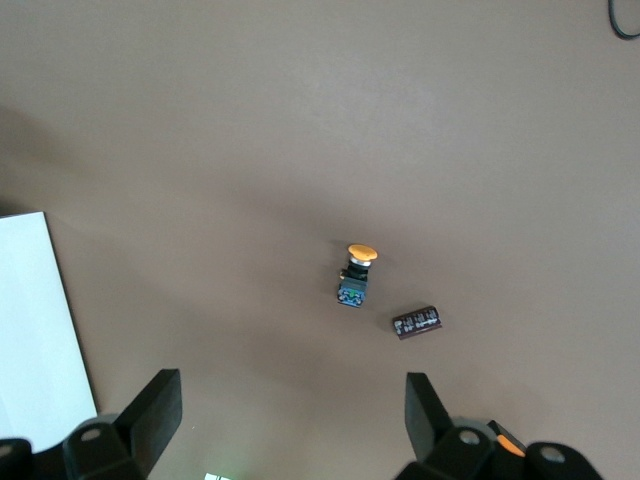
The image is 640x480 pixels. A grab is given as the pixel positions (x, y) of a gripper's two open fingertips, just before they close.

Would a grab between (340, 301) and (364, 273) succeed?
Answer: No

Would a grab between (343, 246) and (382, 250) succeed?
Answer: Yes

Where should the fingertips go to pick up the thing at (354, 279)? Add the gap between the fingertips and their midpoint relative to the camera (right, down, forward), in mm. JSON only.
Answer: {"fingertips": [[334, 267], [374, 278]], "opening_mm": 58, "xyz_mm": [45, 44, 540]}

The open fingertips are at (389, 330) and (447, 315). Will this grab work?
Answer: Yes

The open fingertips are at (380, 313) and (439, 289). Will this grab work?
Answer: No

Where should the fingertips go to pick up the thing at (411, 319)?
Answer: [[387, 328], [446, 307]]

